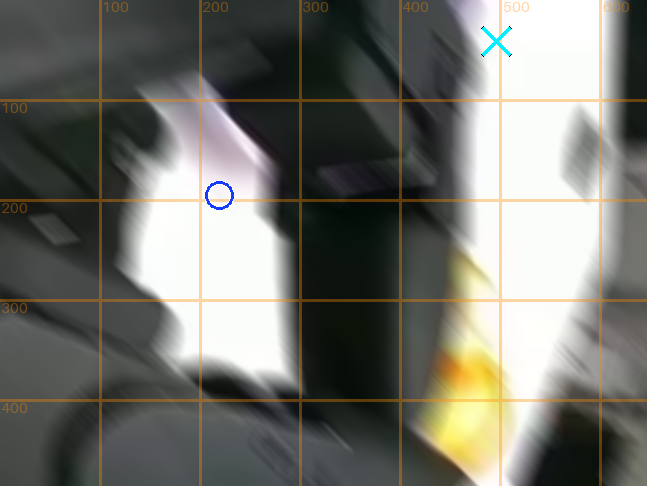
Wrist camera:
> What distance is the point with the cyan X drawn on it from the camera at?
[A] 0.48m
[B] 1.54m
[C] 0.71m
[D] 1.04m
A
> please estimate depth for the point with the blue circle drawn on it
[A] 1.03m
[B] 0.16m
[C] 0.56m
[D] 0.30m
D
